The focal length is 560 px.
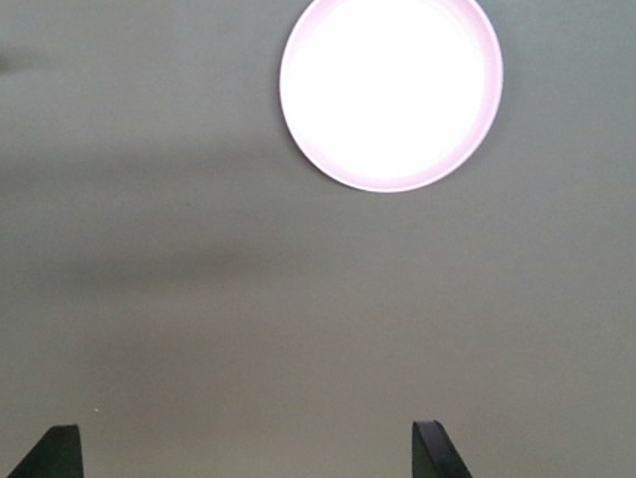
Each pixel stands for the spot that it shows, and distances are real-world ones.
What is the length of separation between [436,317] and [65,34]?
0.460 metres

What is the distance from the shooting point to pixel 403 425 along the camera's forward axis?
2.068 feet

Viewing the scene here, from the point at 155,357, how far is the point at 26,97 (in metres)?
0.296

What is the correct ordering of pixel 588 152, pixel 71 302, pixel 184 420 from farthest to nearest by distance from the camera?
pixel 184 420
pixel 71 302
pixel 588 152

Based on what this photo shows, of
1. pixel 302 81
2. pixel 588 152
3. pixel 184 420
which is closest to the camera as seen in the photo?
pixel 302 81

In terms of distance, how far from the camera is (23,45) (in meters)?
0.507

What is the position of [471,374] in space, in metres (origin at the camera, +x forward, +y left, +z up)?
(0.613, -0.164, -0.145)

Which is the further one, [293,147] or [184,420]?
[184,420]

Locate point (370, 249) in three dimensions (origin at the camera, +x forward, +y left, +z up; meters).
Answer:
(0.570, -0.052, -0.011)

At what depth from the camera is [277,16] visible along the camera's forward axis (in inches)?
19.88

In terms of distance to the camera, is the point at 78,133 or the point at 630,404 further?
the point at 630,404

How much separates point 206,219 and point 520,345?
13.92 inches

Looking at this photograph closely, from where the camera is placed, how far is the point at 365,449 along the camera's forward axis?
0.640 metres

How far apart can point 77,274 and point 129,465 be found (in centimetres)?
23.9

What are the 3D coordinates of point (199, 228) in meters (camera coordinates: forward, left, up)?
(0.561, 0.120, 0.011)

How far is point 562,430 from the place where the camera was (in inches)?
25.01

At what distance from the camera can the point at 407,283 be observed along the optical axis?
582mm

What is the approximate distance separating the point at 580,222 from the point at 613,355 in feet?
0.511

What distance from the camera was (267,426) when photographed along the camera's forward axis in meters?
0.629

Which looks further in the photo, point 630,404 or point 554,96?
point 630,404

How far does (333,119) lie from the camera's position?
523 mm

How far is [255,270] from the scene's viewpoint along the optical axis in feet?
1.887

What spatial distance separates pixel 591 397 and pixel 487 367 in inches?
4.76
